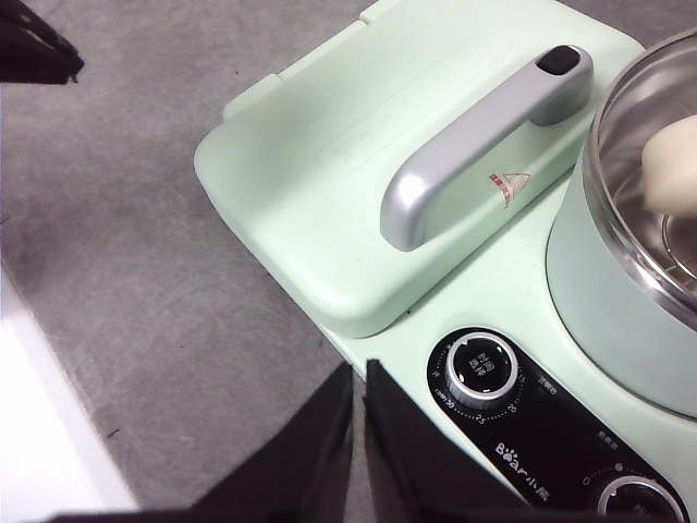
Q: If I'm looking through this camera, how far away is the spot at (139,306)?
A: Looks like 35.7 centimeters.
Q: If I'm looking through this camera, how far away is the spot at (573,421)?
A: Looks like 23.2 centimeters.
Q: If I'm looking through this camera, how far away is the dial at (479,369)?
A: Looks like 22.9 centimeters.
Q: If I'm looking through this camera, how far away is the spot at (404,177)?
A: Looks like 22.7 centimeters.
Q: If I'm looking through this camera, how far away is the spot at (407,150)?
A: Looks like 27.8 centimeters.
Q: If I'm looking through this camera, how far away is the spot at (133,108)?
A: Looks like 45.8 centimeters.
